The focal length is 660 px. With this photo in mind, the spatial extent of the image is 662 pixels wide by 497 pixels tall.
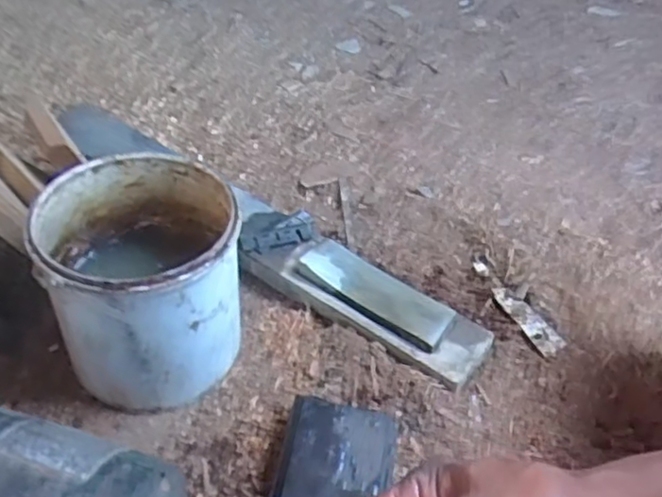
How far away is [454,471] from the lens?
327mm

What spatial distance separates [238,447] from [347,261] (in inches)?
8.98

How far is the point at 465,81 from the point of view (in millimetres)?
1101

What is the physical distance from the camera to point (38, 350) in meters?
0.688

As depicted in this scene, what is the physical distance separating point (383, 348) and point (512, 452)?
158 millimetres

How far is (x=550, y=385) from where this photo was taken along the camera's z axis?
2.192ft

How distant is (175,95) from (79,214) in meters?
0.436

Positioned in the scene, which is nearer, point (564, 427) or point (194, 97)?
point (564, 427)

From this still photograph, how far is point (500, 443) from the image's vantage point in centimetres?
62.7

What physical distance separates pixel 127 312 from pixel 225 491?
7.21 inches

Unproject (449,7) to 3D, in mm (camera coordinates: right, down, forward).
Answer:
(230, -466, 1275)

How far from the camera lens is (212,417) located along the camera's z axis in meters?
0.645

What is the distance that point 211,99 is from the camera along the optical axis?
1046mm

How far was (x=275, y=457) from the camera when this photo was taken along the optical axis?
2.021ft

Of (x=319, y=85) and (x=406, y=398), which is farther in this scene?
(x=319, y=85)

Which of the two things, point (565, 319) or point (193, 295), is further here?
point (565, 319)

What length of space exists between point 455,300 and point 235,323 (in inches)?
9.97

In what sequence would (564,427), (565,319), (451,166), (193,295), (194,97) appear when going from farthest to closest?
(194,97) > (451,166) > (565,319) > (564,427) > (193,295)

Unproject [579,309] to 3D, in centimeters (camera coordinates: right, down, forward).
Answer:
(27.9, 6.8, 74.2)

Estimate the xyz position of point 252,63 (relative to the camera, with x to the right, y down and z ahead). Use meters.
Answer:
(-0.136, -0.319, 1.142)

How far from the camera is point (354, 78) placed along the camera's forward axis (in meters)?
1.111

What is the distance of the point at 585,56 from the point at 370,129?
41.8 centimetres

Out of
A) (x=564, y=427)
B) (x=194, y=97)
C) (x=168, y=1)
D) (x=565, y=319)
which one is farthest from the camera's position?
(x=168, y=1)
